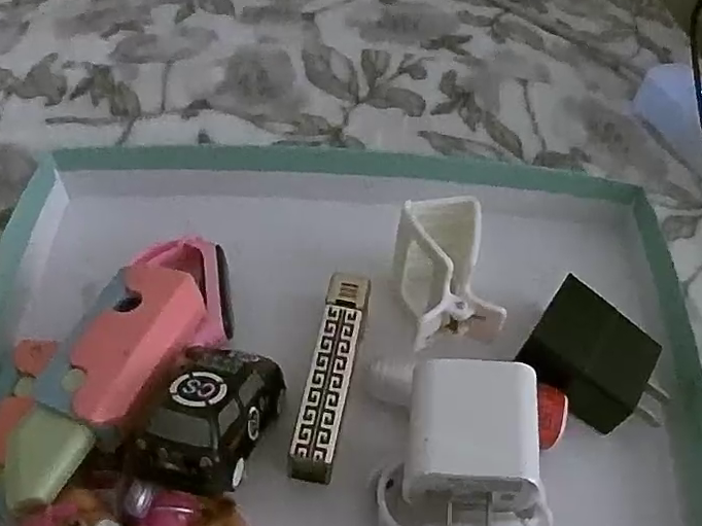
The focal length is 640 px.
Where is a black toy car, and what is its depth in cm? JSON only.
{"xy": [199, 434], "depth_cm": 18.4}
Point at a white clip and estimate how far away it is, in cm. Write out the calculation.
Position in the image: (439, 235)
Edge pixels: (426, 201), (458, 333)
Span in the image = sqrt((458 - 426)**2 + (333 - 201)**2) = 136 px
Actual span ~ 5.1 cm
Depth = focal length * actual span / span in the image = 640 * 5.1 / 136 = 24.0 cm
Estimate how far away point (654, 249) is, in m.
0.258
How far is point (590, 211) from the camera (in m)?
0.282
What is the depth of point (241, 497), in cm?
22.6
